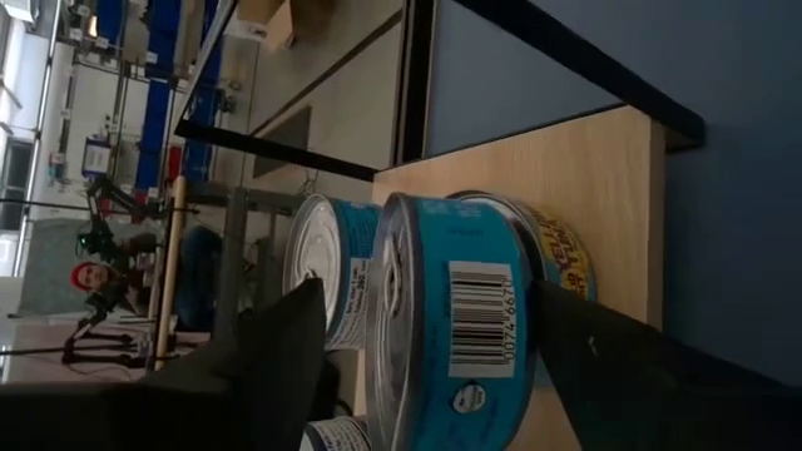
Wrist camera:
(1) how far to the blue-labelled tin located at <330, 244> from the fingertips
Solution: 10.4 centimetres
